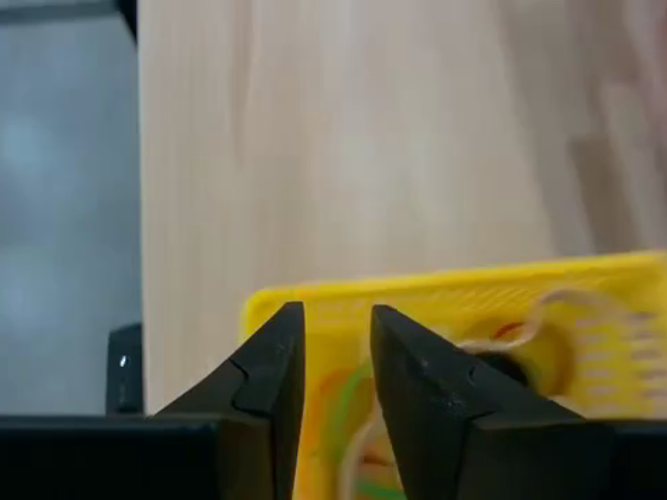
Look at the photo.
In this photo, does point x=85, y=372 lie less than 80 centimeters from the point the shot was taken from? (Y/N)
N
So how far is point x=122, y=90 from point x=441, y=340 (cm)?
134.6
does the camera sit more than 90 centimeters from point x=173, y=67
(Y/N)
N
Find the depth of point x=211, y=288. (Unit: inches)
13.7
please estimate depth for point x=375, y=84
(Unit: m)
0.398
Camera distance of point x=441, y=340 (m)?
0.085
